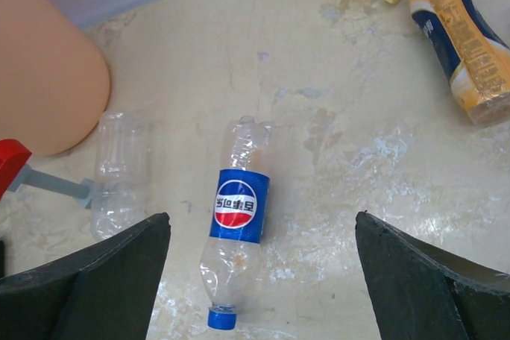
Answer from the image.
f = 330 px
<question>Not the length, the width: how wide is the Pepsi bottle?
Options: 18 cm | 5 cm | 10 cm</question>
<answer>5 cm</answer>
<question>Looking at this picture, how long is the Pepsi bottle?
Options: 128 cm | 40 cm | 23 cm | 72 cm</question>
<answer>23 cm</answer>
